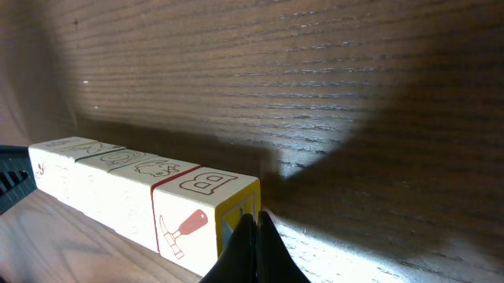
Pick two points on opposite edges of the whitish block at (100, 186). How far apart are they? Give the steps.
Real size ≈ 3.5 cm
Edges: (85, 213), (122, 149)
Apparent size = √((122 - 85)² + (213 - 149)²) = 74 px
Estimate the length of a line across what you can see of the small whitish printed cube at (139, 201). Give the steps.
Real size ≈ 3.7 cm
Edges: (123, 235), (161, 157)
Apparent size = √((161 - 123)² + (235 - 157)²) = 87 px
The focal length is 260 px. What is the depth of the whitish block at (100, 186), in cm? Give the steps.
Depth = focal length · real size / apparent size = 260 · 3.5 / 74 = 12.3 cm
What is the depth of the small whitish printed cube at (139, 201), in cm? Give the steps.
Depth = focal length · real size / apparent size = 260 · 3.7 / 87 = 11.1 cm
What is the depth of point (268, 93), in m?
0.09
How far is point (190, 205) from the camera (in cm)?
8.3
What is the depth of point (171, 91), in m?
0.12
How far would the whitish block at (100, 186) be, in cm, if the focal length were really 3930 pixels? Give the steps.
Depth = focal length · real size / apparent size = 3930 · 3.5 / 74 = 185.9 cm
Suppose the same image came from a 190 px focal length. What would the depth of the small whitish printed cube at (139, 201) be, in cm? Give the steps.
Depth = focal length · real size / apparent size = 190 · 3.7 / 87 = 8.1 cm
